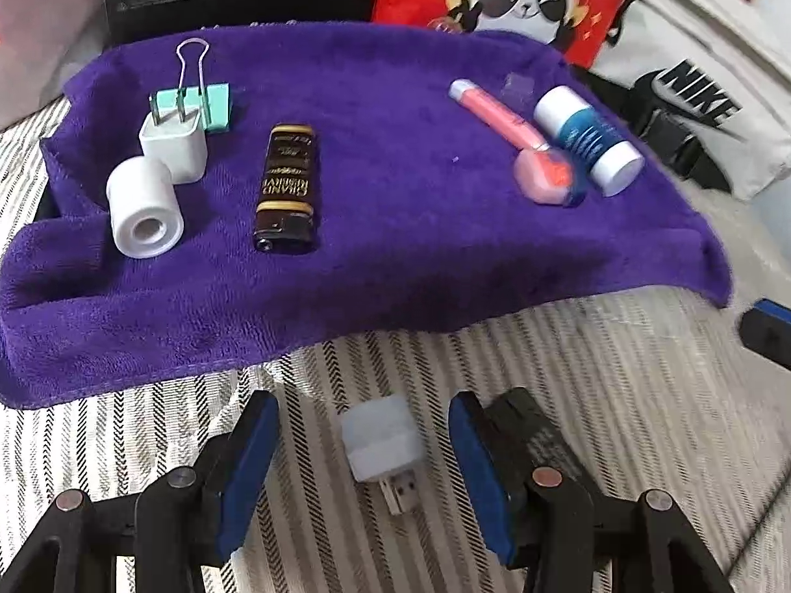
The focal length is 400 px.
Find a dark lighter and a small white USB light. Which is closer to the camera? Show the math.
Dark lighter: pixel (287, 189), depth ≈ 15.8 cm
Small white USB light: pixel (384, 442), depth ≈ 11.0 cm
Depths: 11.0 < 15.8
Closer: small white USB light
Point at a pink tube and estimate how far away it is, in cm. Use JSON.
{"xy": [493, 117], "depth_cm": 22.3}
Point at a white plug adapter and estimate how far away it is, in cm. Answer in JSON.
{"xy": [173, 143], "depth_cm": 14.7}
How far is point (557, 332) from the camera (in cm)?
15.7
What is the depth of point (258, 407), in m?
0.104
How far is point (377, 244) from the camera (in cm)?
16.3
